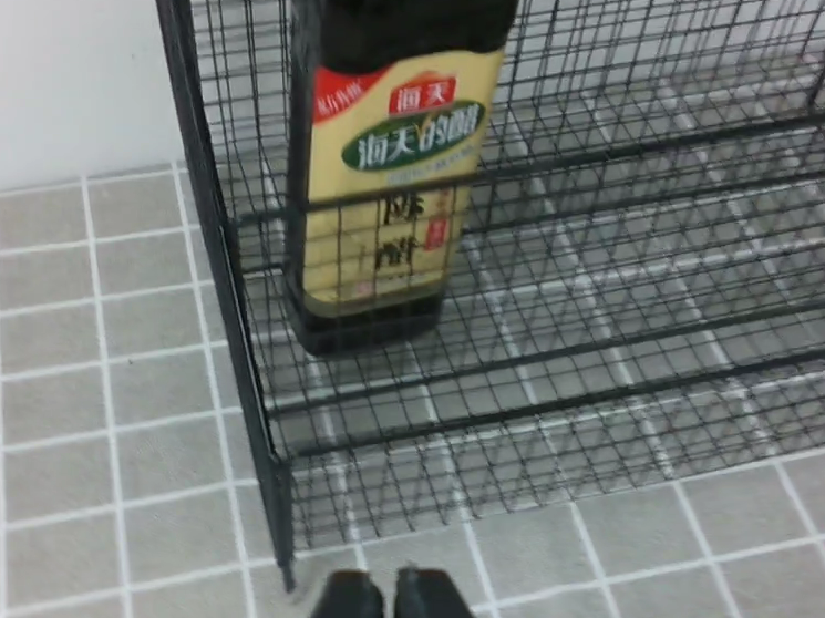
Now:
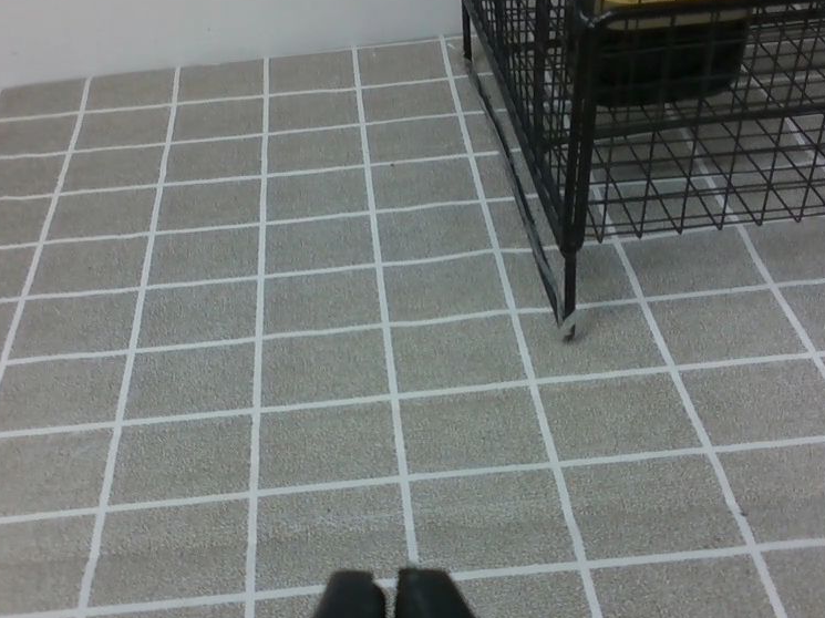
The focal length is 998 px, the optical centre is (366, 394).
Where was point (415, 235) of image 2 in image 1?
[154, 462]
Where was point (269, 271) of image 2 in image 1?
[10, 522]
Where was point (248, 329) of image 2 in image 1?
out of view
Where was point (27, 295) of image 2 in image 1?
out of view
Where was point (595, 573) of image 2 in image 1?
out of view
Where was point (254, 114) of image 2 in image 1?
out of view
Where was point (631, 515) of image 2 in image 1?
out of view
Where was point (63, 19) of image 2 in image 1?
out of view
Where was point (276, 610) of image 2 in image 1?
out of view
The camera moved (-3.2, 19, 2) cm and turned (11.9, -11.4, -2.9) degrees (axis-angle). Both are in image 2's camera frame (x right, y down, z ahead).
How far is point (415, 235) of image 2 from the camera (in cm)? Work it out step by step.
Match in image 1: (154, 462)
Lens distortion: small
Corrected for the turn = (154, 462) rotated by (-11.9, 11.4, 2.9) degrees = (344, 667)
Disparity in y = 667 - 235 = 432 px
Pixels from centre = 667 - 394 = 273 px
Depth = (focal length · move down - pixels from centre · move ahead) / disparity = (998 · 19 - 273 · 2) / 432 = (18962 - 546) / 432 = 18416 / 432 = 42.6 cm
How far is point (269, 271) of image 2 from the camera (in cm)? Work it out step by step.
Match in image 1: (10, 522)
Lens distortion: small
Corrected for the turn = (10, 522) rotated by (-11.9, 11.4, 2.9) degrees = (200, 716)
Disparity in y = 716 - 271 = 445 px
Pixels from centre = 716 - 394 = 322 px
Depth = (focal length · move down - pixels from centre · move ahead) / disparity = (998 · 19 - 322 · 2) / 445 = (18962 - 644) / 445 = 18318 / 445 = 41.2 cm
